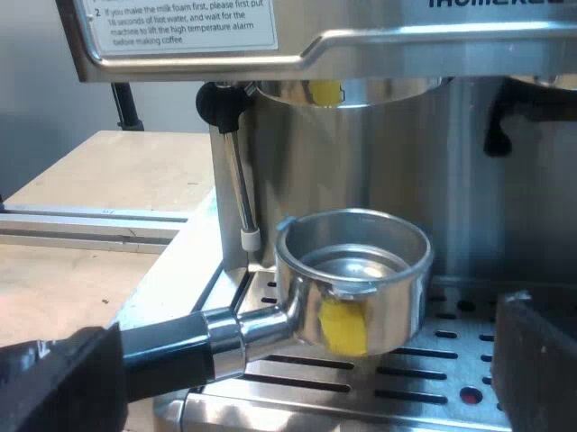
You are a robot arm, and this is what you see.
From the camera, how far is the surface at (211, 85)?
12.5 inches
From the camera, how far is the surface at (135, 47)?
8.0 inches
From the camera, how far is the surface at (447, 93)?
11.8 inches
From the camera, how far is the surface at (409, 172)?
12.9 inches
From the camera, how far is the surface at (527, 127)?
11.7 inches
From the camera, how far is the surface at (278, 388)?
11.6 inches
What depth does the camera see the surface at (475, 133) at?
12.0 inches
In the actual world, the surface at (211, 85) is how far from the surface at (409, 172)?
5.0 inches
